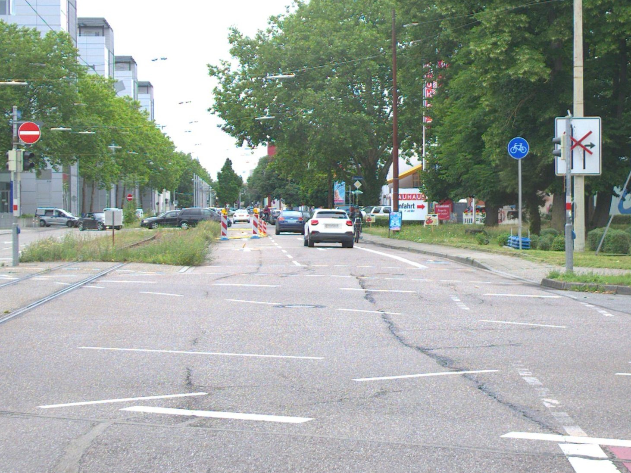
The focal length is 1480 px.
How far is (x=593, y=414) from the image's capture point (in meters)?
10.9

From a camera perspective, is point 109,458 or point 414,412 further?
point 414,412

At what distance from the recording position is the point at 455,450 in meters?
9.16

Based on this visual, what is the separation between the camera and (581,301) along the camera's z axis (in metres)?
24.9

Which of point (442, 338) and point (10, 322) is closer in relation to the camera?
point (442, 338)

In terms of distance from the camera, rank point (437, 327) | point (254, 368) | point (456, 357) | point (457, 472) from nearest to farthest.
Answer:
point (457, 472) < point (254, 368) < point (456, 357) < point (437, 327)

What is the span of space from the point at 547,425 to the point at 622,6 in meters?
48.5

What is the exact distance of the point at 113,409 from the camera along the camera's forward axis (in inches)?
446

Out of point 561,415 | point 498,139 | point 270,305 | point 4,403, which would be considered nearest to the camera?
point 561,415

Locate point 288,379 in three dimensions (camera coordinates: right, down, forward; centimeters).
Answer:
(-24, 127, 1319)

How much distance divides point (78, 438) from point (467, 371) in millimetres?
5008

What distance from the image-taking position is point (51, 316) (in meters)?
21.1

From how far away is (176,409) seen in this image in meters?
11.3

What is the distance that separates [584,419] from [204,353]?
19.2 feet

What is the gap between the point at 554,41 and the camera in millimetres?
59850

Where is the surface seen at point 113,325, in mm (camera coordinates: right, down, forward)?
(-2649, 1154, 19406)

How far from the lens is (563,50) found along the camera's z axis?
6030cm

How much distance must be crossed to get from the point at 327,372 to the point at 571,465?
5.23m

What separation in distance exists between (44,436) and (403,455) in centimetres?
248

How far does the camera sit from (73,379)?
1331 centimetres

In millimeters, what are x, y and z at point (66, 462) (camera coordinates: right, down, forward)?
(-1498, 1348, 8920)

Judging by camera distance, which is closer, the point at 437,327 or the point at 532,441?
the point at 532,441

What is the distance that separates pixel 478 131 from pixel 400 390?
53851 millimetres
